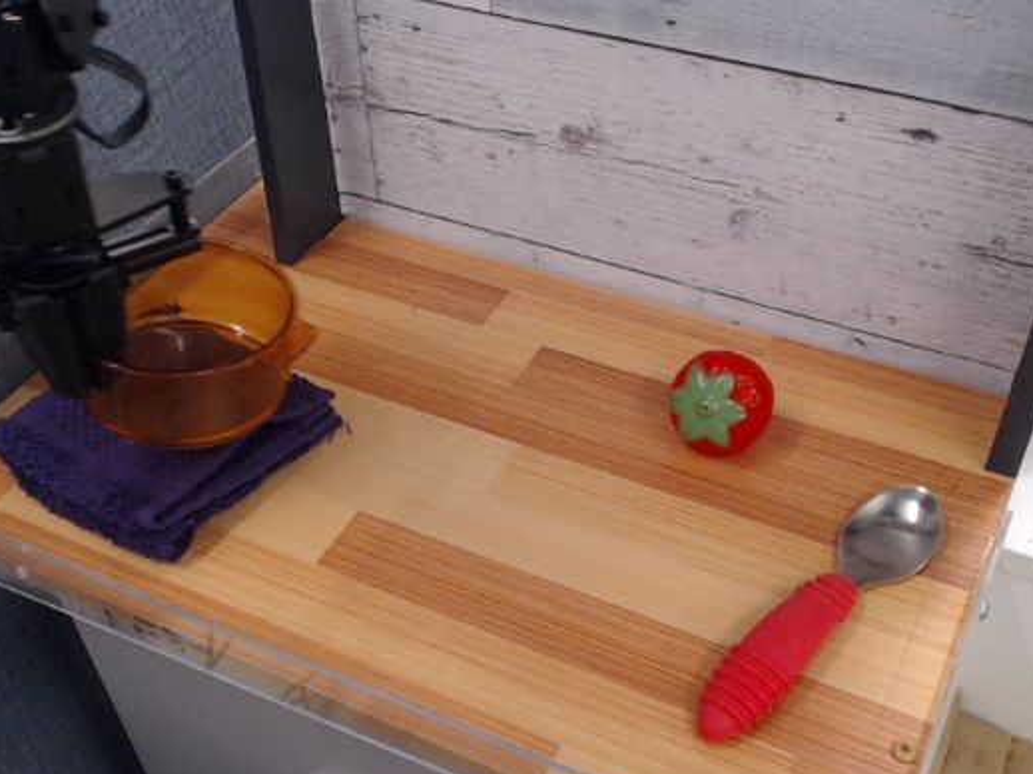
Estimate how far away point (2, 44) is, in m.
0.334
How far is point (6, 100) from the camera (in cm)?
34.7
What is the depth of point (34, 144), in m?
0.352
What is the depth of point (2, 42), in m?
0.333
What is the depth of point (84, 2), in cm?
35.5
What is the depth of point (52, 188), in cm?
37.4
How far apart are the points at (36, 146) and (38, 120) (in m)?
0.012
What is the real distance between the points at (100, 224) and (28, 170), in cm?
3.3
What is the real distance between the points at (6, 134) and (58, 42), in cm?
3.0
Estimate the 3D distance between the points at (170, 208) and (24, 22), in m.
0.092
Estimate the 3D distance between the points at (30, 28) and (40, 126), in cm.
2.7
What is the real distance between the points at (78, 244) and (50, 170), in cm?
2.8
